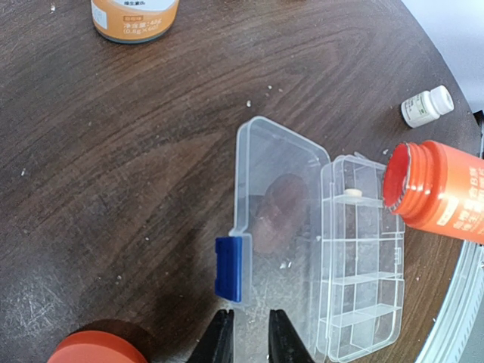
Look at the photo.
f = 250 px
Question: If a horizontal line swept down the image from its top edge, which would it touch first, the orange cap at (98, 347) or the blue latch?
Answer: the blue latch

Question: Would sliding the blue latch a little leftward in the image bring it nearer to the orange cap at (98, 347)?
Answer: yes

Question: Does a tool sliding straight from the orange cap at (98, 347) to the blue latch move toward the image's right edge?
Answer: yes

